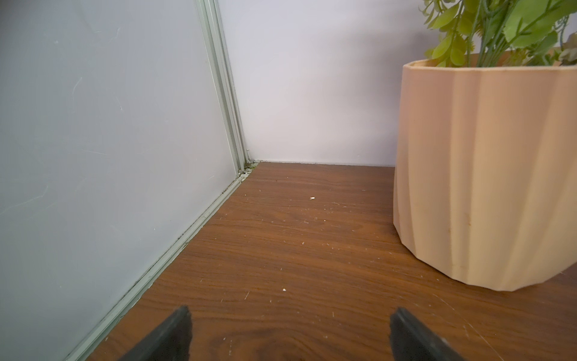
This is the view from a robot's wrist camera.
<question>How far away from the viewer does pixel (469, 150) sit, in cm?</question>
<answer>16.3</answer>
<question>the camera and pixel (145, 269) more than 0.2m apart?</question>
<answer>Yes.</answer>
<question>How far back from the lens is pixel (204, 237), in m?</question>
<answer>0.315</answer>
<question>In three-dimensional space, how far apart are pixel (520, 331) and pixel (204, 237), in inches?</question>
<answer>14.4</answer>
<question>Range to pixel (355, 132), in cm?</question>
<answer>46.6</answer>
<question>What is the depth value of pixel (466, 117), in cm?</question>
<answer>15.6</answer>
